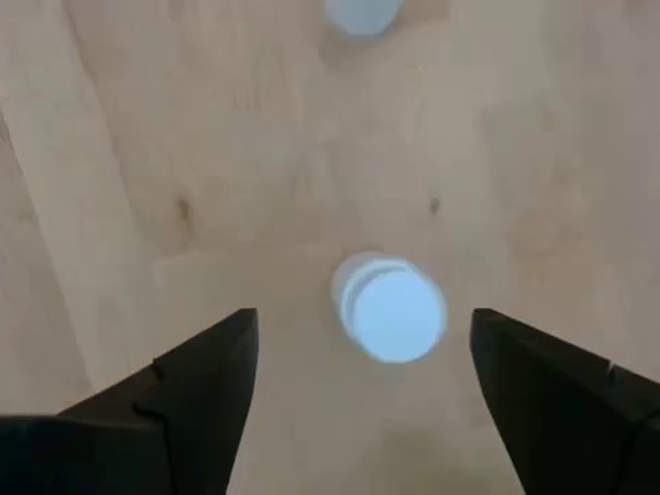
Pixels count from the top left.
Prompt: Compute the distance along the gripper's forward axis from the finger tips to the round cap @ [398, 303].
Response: 5 centimetres

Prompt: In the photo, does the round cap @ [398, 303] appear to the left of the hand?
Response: no

